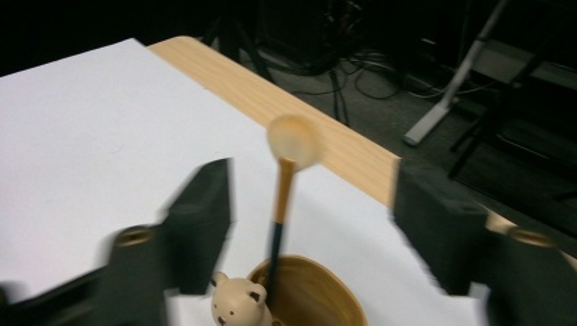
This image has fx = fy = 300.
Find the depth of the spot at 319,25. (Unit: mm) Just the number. 1448
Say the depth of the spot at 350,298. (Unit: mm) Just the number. 173
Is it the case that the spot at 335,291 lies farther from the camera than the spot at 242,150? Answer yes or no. No
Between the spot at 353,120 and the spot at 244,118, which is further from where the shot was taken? spot at 353,120
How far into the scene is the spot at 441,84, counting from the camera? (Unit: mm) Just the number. 1667
